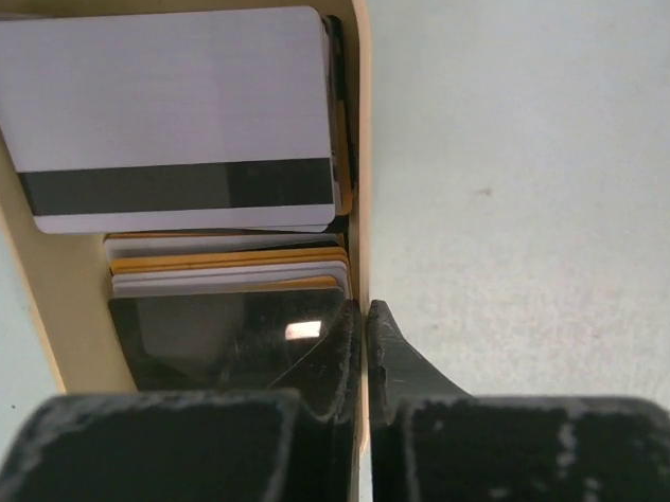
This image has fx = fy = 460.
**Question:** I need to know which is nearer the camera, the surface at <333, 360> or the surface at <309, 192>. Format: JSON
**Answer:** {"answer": "surface at <333, 360>"}

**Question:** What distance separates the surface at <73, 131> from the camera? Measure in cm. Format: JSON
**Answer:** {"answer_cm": 12.7}

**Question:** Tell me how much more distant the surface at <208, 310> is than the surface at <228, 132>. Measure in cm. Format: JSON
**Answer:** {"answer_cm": 4.6}

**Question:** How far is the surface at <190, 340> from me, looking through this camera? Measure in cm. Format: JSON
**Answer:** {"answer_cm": 17.7}

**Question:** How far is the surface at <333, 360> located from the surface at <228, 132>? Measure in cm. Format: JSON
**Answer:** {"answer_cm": 6.9}

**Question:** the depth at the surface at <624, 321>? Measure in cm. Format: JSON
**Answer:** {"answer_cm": 17.4}

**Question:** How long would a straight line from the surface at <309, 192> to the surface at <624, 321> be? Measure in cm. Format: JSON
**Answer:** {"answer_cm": 13.9}

